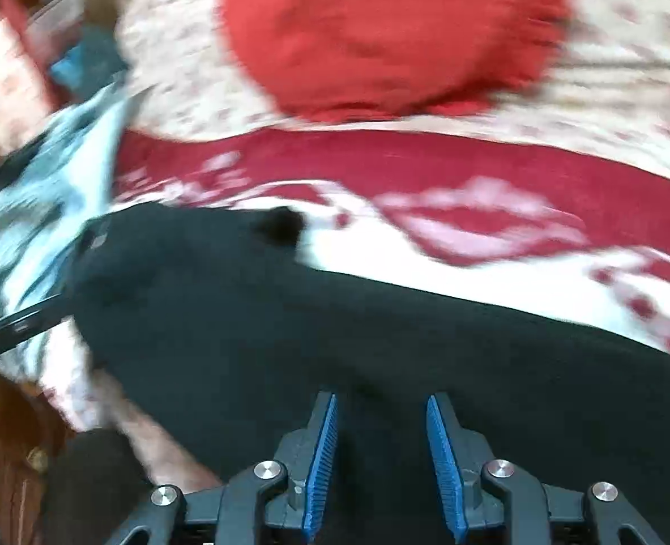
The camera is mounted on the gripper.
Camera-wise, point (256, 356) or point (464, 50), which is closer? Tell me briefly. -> Of point (256, 356) and point (464, 50), nearest the camera position is point (256, 356).
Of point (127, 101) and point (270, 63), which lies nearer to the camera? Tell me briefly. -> Looking at point (127, 101) and point (270, 63), what sits nearer the lens is point (270, 63).
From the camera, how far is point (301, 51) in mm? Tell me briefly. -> Point (301, 51) lies at roughly 334 mm from the camera.
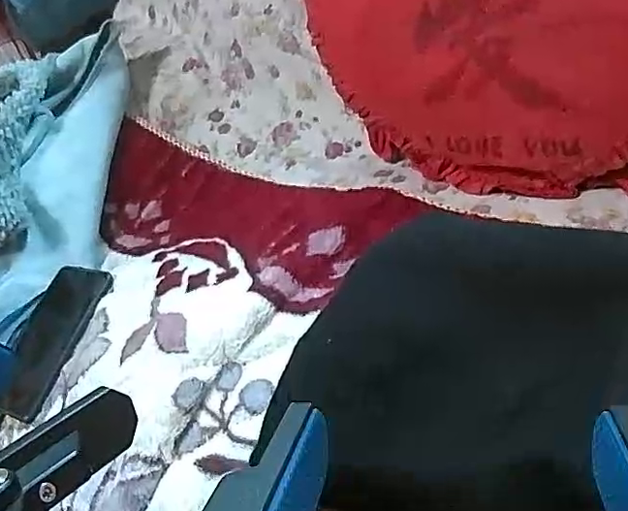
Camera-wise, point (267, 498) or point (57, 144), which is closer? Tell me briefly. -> Of point (267, 498) and point (57, 144), nearest the camera position is point (267, 498).
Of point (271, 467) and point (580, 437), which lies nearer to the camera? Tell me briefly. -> Looking at point (271, 467) and point (580, 437), what sits nearer the lens is point (271, 467).
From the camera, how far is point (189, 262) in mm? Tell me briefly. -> Point (189, 262) lies at roughly 512 mm from the camera.
